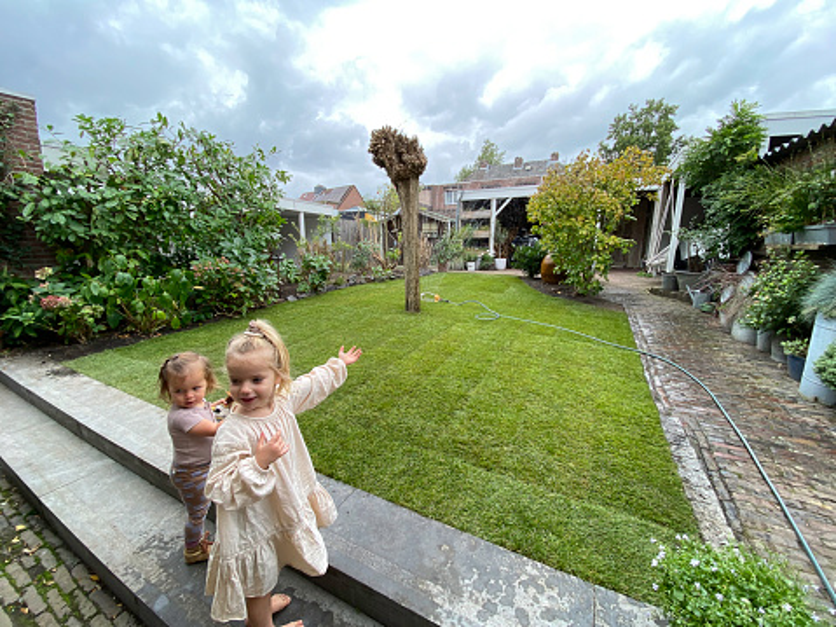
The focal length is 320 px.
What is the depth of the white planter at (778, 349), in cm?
349.0
